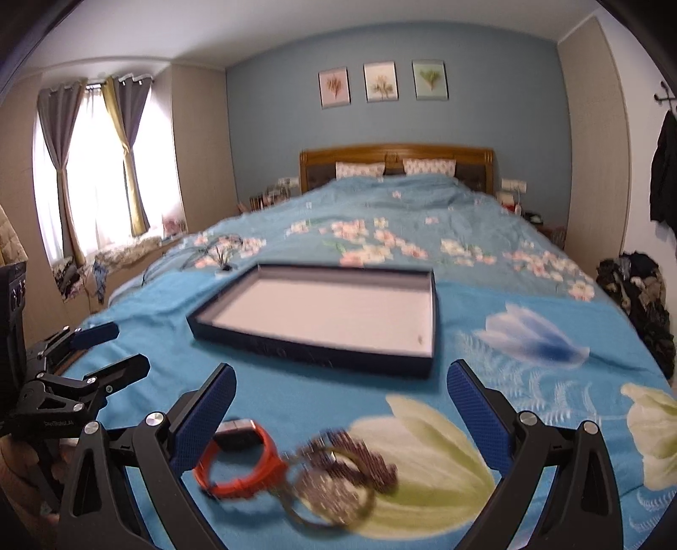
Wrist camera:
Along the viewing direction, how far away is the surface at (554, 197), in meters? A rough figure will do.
About 1.7 metres.

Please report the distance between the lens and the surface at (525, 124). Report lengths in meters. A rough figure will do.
About 1.5 metres.

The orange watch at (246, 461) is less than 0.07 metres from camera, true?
No.

